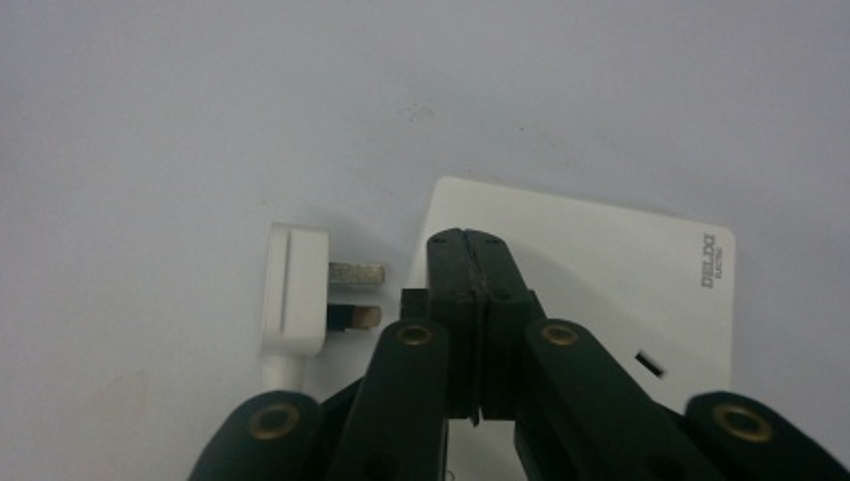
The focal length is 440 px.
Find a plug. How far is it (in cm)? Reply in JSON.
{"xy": [299, 315], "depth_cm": 11.2}
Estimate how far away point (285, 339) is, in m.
0.110
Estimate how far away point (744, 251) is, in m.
0.139
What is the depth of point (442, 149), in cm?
16.0
